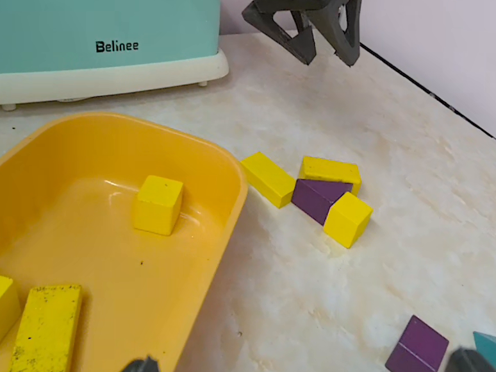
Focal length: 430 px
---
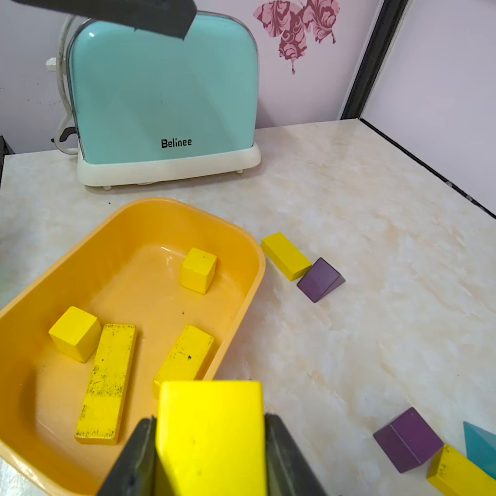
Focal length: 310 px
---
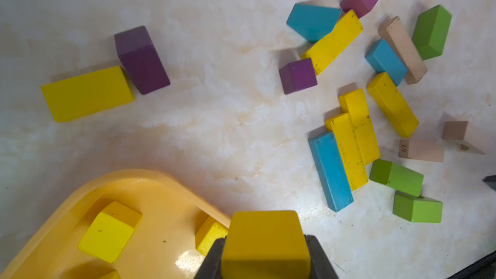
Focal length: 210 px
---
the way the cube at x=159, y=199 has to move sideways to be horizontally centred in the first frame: right.
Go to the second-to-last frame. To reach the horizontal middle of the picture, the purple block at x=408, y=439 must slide left.
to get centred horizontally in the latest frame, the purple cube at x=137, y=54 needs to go right.
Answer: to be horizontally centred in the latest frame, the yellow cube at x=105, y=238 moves right.
